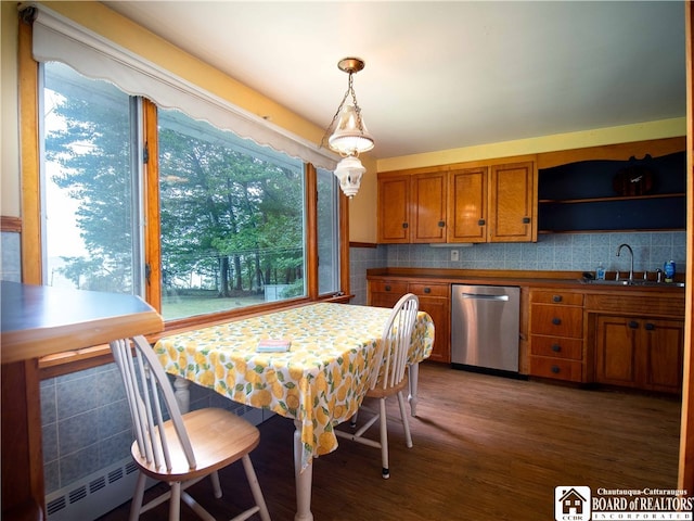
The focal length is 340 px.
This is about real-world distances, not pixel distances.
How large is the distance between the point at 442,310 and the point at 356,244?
115cm

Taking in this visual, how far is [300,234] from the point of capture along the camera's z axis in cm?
300

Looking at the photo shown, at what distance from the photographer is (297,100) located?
2576mm

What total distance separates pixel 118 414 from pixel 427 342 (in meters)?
1.76

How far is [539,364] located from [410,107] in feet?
8.26

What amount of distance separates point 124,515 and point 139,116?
192 centimetres

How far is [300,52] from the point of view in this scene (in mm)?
1942

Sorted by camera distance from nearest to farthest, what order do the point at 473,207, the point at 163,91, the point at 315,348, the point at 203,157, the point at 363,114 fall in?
the point at 315,348
the point at 163,91
the point at 203,157
the point at 363,114
the point at 473,207

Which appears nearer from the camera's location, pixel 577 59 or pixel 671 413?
pixel 577 59

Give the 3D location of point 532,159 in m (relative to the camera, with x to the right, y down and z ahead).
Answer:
(1.83, -1.00, 3.33)

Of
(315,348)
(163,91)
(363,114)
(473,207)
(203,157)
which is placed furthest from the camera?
(473,207)

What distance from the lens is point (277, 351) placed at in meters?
1.39

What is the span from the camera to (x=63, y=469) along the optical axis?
141 cm

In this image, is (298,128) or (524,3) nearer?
(524,3)

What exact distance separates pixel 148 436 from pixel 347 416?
72 centimetres

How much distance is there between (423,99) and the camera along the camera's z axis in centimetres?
256

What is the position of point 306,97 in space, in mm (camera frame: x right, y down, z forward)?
(-303, -1218, 2520)

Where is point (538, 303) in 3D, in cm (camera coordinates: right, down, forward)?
(173, 39, 305)

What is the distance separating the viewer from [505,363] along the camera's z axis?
125 inches

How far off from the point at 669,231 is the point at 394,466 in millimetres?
3195

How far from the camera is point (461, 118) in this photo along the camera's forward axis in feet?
9.59

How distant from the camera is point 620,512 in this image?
1539mm

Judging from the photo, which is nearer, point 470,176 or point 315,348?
point 315,348
